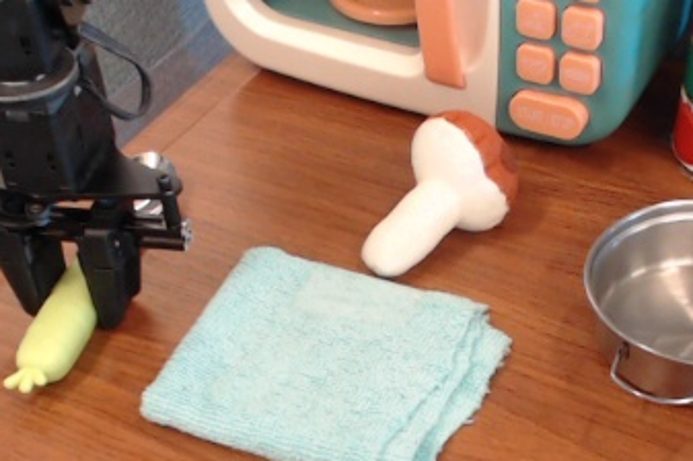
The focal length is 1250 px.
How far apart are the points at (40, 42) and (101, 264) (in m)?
0.09
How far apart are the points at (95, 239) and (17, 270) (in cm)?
4.1
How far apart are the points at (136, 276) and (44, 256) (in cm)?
3.8
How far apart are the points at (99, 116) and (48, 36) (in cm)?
5.5
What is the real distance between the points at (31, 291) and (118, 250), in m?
0.05
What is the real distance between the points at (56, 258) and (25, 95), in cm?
10.1
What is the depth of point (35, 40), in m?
0.43
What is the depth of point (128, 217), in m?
0.49
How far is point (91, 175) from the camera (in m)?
0.48
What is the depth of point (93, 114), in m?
0.48
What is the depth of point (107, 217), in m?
0.49
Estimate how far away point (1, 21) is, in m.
0.43
